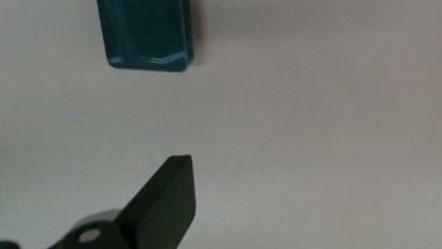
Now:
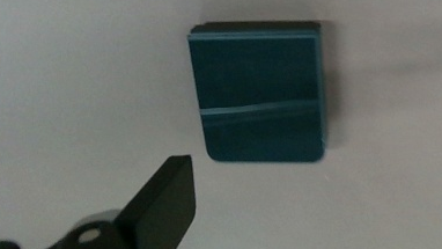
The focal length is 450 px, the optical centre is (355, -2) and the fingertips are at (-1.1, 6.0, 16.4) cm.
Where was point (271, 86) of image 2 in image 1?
[151, 20]
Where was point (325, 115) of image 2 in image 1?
[190, 42]
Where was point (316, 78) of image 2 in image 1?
[180, 16]
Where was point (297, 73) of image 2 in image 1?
[169, 12]
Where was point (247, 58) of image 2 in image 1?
out of view
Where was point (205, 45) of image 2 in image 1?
out of view
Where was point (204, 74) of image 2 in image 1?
[106, 8]
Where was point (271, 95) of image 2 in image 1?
[153, 27]
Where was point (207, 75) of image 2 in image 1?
[109, 9]
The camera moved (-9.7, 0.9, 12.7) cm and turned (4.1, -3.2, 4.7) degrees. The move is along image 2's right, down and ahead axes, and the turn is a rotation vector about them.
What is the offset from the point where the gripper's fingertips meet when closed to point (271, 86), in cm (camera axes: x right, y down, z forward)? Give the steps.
Match in image 1: (151, 20)
Lens distortion: small
With the camera's turn undone = (151, 20) rotated by (-4.1, 3.2, -4.7) degrees = (183, 67)
Parallax in x = 183 - 271 = -88 px
Pixels from centre = 183 - 355 = -172 px
Depth = (focal length · move right - pixels from centre · move ahead) / parallax = (450 · (-9.7) - (-172) · 12.7) / (-88) = (-4365 - (-2184.4)) / (-88) = -2180.6 / (-88) = 24.8 cm
Right of the camera = (x - centre x) · depth / focal length = (271 - 355) · 24.8 / 450 = -4.6 cm
Down from the camera = (y - centre y) · depth / focal length = (86 - (-2)) · 24.8 / 450 = 4.8 cm
From the fingertips = (right, down, depth) - fingertips = (-4.6, 4.8, 24.8) - (-1.1, 6.0, 16.4) = (-3.5, -1.2, 8.4) cm
Would closing now pinch that exact spot? no
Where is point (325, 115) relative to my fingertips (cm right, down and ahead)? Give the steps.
Match in image 1: (190, 42)
Lens distortion: small
With the camera's turn undone = (190, 42) rotated by (-4.1, 3.2, -4.7) degrees = (222, 86)
Parallax in x = 222 - 325 = -103 px
Pixels from centre = 222 - 355 = -133 px
Depth = (focal length · move right - pixels from centre · move ahead) / parallax = (450 · (-9.7) - (-133) · 12.7) / (-103) = (-4365 - (-1689.1)) / (-103) = -2675.9 / (-103) = 26.0 cm
Right of the camera = (x - centre x) · depth / focal length = (325 - 355) · 26.0 / 450 = -1.7 cm
Down from the camera = (y - centre y) · depth / focal length = (115 - (-2)) · 26.0 / 450 = 6.8 cm
From the fingertips = (right, down, depth) - fingertips = (-1.7, 6.8, 26.0) - (-1.1, 6.0, 16.4) = (-0.6, 0.8, 9.6) cm
Would closing now pinch that exact spot? no
